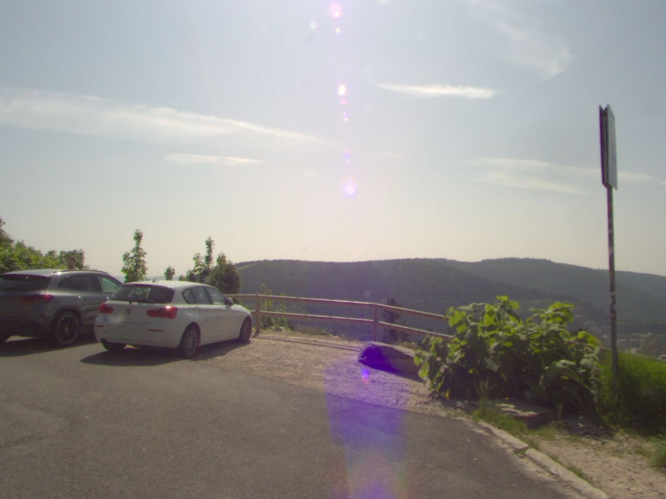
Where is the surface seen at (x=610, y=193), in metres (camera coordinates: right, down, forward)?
(3.25, -0.63, 5.37)

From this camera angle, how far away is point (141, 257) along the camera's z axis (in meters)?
23.4

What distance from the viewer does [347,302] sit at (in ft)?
41.6

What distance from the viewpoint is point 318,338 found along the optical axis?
505 inches

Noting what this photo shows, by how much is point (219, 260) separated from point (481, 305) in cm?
1599

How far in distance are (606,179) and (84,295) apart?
33.6 ft

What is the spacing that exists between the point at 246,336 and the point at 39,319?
14.4 ft

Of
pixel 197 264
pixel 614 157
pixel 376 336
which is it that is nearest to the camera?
pixel 614 157

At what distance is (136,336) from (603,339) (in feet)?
24.5

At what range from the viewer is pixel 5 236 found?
1085 inches

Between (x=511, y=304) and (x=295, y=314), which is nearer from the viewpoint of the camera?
(x=511, y=304)

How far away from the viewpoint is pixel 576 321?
21.2 ft

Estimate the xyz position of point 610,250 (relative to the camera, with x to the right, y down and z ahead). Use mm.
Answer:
(3206, 12, 5296)

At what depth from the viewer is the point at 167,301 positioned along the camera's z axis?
8.95 meters

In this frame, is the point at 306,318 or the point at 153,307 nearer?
the point at 153,307

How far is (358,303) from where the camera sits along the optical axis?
1256 cm

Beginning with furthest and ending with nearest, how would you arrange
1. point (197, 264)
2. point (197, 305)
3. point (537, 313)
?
1. point (197, 264)
2. point (197, 305)
3. point (537, 313)

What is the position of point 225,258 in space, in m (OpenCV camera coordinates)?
(-5.01, 0.39, 22.21)

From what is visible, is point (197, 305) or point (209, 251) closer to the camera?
point (197, 305)

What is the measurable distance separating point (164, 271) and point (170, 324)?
14.9 m

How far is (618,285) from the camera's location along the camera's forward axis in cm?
519

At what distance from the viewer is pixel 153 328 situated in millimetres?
8591

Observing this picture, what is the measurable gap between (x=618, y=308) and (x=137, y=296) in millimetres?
8234
